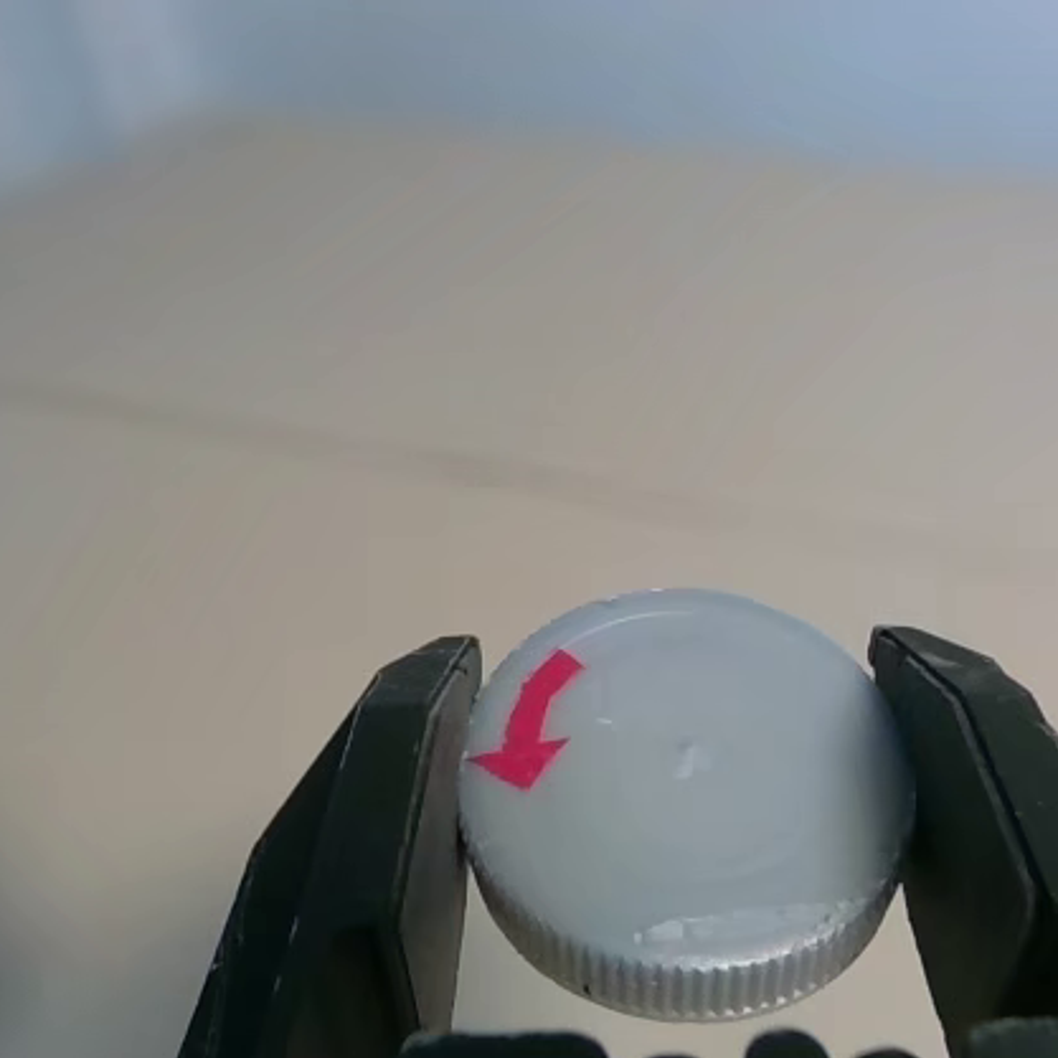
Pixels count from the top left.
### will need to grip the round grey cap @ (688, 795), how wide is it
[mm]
46 mm

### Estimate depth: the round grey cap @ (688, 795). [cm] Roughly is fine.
10 cm

